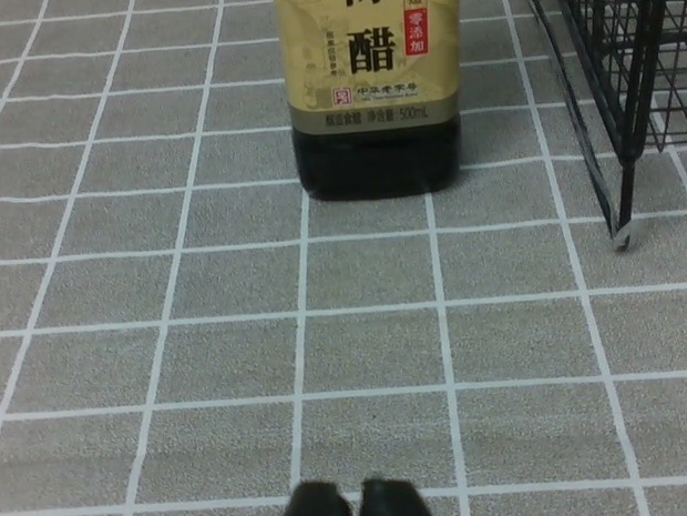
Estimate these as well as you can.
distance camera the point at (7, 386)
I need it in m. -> About 0.316m.
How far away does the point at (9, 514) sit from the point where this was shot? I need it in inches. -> About 10.9in.
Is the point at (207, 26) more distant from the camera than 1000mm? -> No.
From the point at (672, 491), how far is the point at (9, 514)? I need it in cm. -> About 18.3cm.
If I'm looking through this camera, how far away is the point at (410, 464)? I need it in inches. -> About 11.1in.
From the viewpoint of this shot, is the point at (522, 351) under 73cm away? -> Yes.
